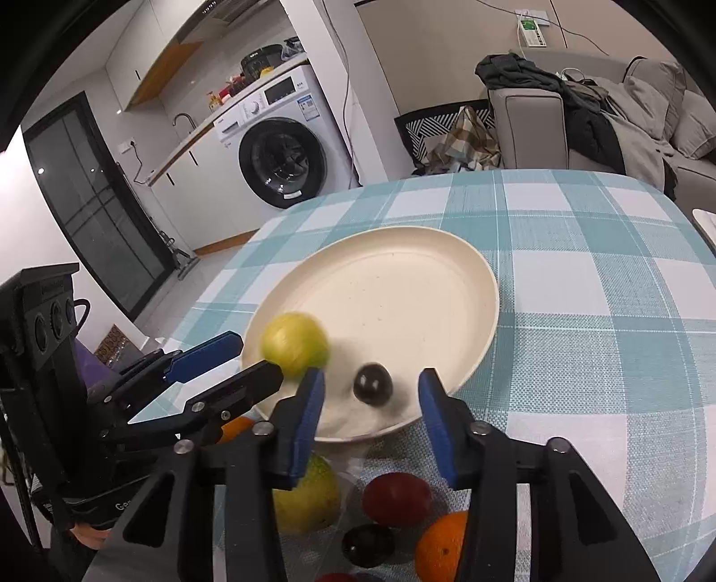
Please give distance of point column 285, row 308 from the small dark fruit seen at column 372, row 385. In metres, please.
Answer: Close to 0.139 m.
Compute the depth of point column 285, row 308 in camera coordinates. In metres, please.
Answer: Roughly 0.249 m.
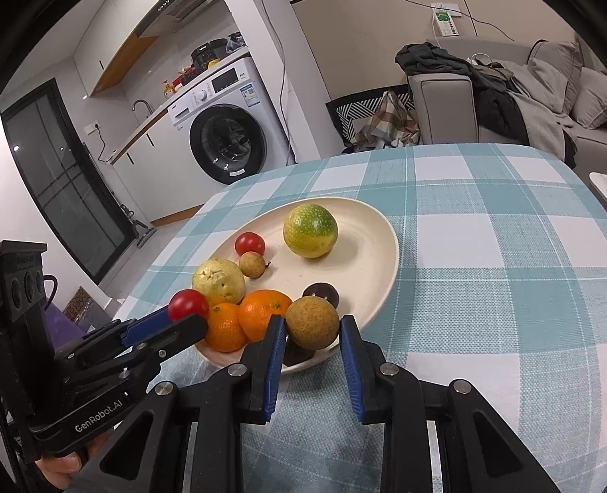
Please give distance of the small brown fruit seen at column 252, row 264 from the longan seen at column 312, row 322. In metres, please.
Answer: Close to 0.127 m.
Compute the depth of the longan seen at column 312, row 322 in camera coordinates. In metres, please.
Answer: Roughly 0.109 m.
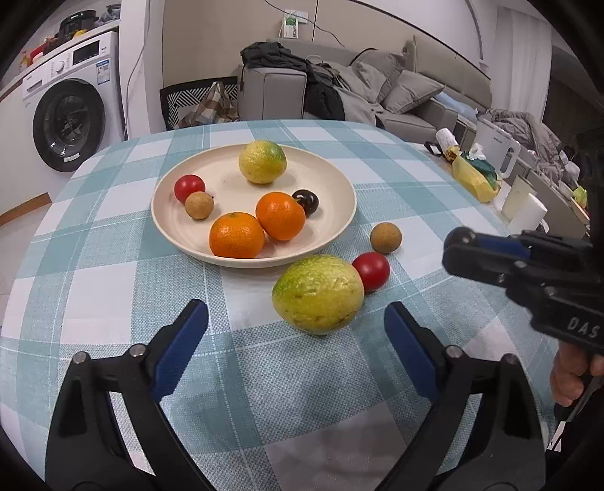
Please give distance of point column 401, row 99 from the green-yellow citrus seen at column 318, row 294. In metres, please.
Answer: Close to 1.606 m.
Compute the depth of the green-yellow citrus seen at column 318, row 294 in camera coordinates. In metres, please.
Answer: Roughly 0.114 m.
